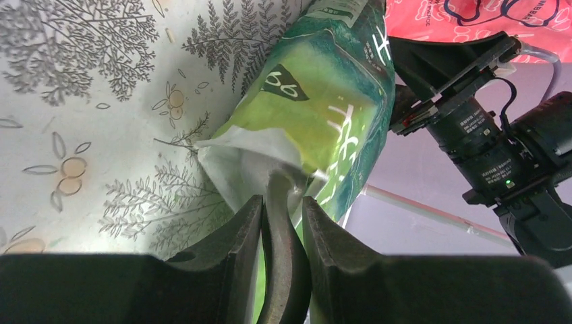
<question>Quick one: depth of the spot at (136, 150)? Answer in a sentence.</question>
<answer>The spot at (136, 150) lies at roughly 14.4 cm from the camera.</answer>
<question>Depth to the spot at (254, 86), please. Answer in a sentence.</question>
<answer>The range from the camera to the spot at (254, 86) is 17.8 cm.</answer>
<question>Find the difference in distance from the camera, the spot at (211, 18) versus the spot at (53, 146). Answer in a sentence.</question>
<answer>The spot at (211, 18) is more remote from the camera than the spot at (53, 146) by 5.4 cm.</answer>
